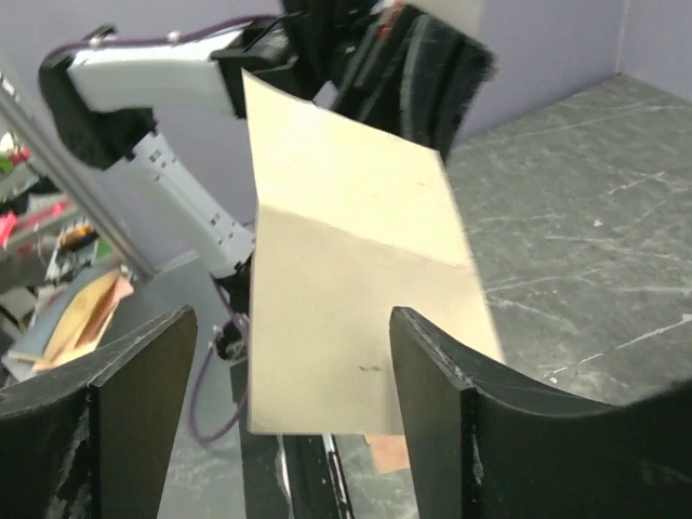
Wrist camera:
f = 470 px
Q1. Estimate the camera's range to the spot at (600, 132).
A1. About 811 millimeters

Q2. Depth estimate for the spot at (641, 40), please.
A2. About 860 millimeters

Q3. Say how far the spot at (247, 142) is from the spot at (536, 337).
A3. About 572 millimeters

